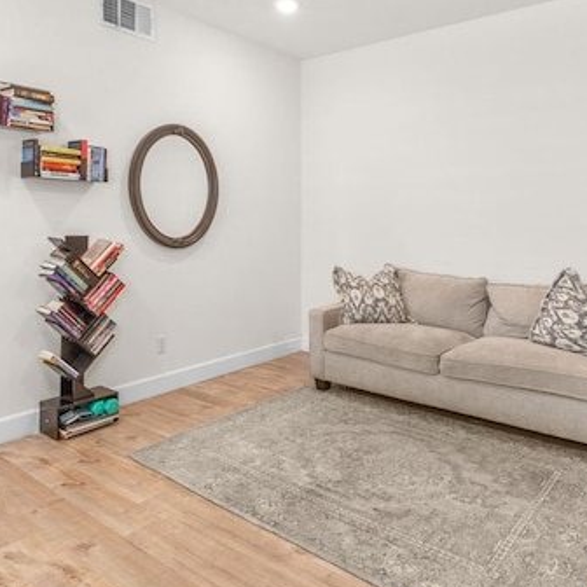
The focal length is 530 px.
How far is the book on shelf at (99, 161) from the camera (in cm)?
332.2
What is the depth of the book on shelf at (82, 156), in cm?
322.9
